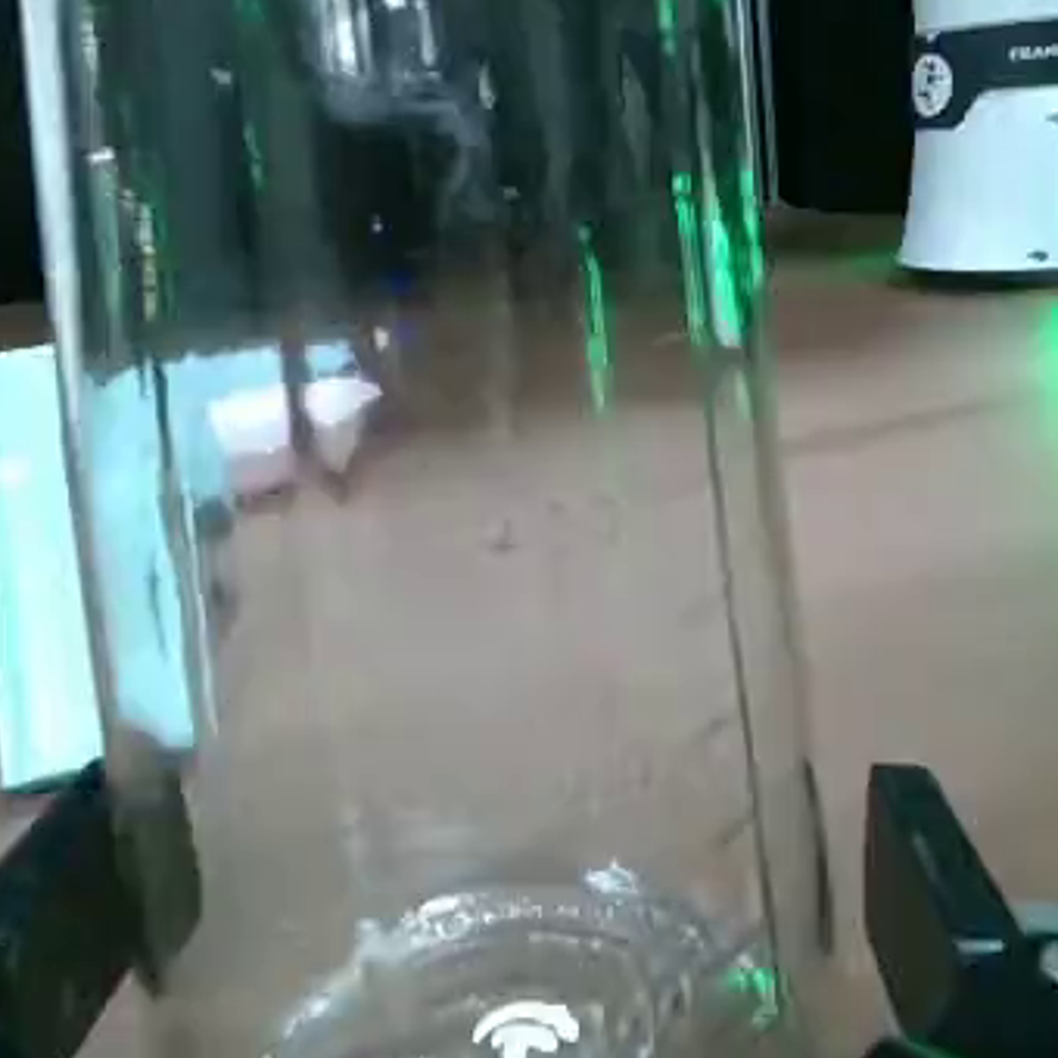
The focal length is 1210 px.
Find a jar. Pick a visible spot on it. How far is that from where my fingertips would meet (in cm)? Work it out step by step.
Where the fingertips would meet: pixel (520, 779), depth ~ 15.6 cm
Jar: pixel (396, 154), depth ~ 10.5 cm
Ahead = object depth - fingertip depth = 10.5 - 15.6 = -5.1 cm
Right of the fingertips ~ -0.8 cm
Down from the fingertips ~ -7.1 cm
Distance = sqrt(ahead**2 + right**2 + down**2) = sqrt((-5.1)**2 + (-0.8)**2 + (-7.1)**2) = 8.8 cm
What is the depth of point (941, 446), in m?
0.422
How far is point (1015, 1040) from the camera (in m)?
0.086
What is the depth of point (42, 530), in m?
0.266
